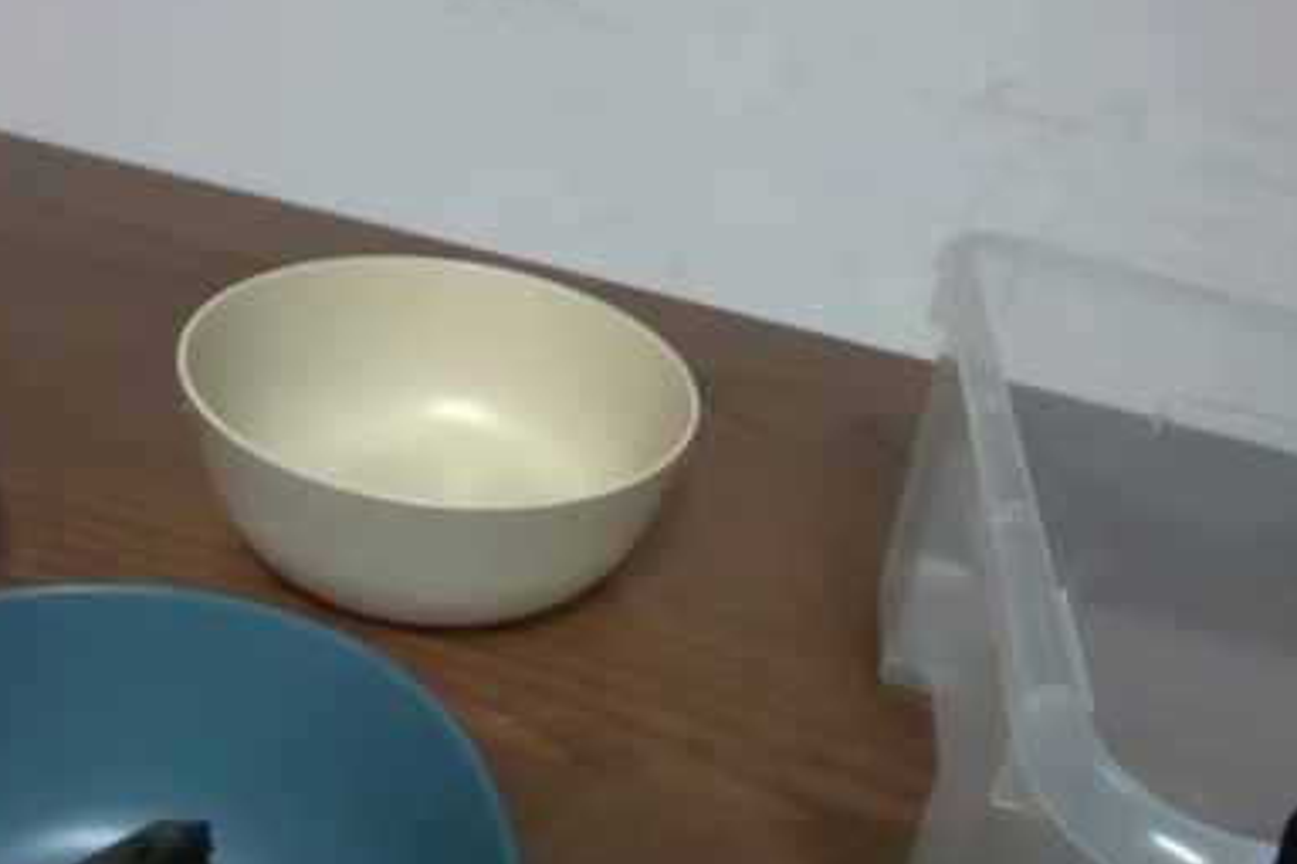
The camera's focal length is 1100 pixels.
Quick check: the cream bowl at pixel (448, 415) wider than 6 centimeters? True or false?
True.
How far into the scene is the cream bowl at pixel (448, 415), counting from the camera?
0.439 meters.
